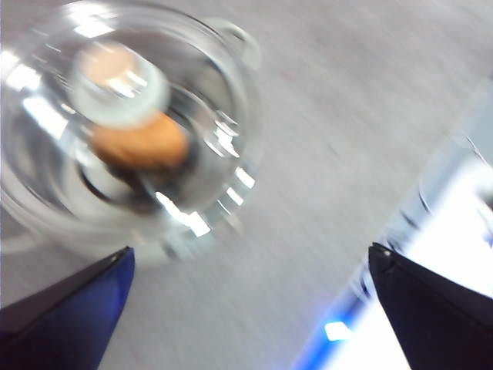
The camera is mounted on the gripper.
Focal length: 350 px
Measured at the fingertips, my distance to the lid at (x=58, y=188) is 10.1 inches.
